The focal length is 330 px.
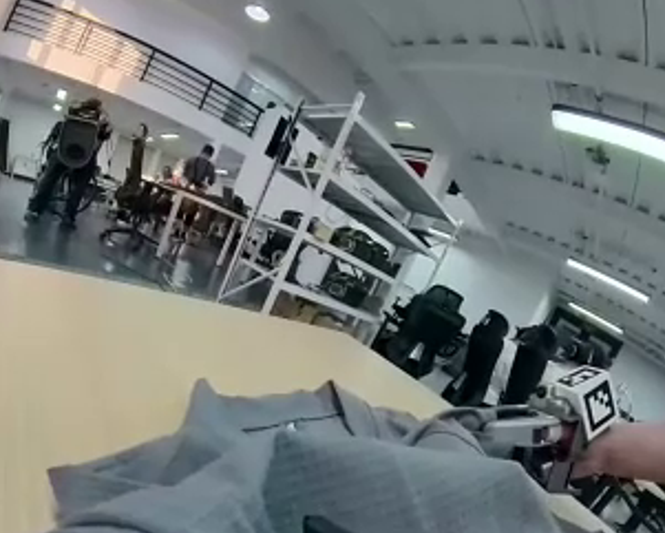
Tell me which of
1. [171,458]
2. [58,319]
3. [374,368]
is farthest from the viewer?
[374,368]

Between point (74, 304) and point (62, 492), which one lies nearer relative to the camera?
point (62, 492)

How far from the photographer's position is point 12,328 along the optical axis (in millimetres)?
201

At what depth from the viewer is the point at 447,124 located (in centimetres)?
374.8

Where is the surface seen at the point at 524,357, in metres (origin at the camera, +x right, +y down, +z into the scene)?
(1.139, 0.469, 1.850)

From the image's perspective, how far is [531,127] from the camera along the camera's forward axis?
3.04 metres

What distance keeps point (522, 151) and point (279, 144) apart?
8.573ft

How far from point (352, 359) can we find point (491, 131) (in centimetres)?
365.8

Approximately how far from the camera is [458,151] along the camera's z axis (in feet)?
13.35

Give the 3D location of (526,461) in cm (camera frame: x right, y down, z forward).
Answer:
(28.1, 24.5, 39.3)

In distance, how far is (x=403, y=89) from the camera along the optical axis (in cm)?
321.8

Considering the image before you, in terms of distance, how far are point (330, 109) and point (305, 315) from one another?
4.961 feet

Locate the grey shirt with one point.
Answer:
[400, 500]

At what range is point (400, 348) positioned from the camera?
289.6 centimetres

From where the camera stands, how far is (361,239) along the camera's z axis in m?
2.98

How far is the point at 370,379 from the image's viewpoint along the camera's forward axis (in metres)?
0.57

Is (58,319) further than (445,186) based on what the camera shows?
No

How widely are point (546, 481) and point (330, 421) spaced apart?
32.0 centimetres
